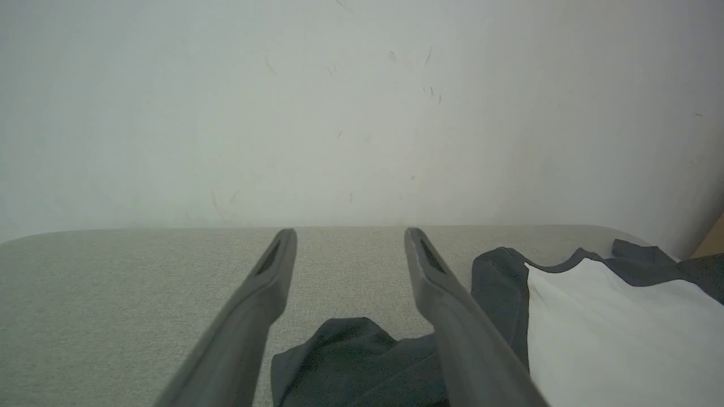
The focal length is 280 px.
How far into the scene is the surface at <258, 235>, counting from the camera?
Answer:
Roughly 39.1 cm.
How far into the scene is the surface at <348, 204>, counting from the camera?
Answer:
Roughly 57.0 cm.
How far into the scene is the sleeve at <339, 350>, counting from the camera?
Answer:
Roughly 20.3 cm.
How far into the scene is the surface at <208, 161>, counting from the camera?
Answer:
Roughly 49.1 cm.
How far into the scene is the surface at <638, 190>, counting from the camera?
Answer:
Roughly 67.3 cm.
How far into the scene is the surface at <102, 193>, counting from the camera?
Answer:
Roughly 48.5 cm.
